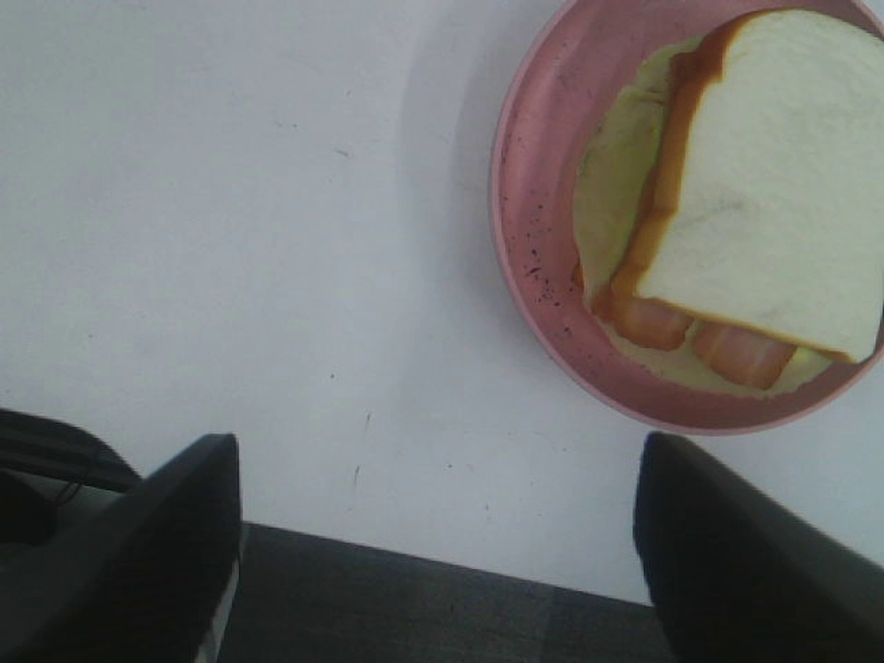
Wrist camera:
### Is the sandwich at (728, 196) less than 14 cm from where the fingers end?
no

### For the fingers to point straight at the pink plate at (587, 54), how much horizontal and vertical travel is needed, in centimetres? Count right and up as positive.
(6.9, 6.6)

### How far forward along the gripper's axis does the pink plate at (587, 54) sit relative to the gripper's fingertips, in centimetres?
22.5

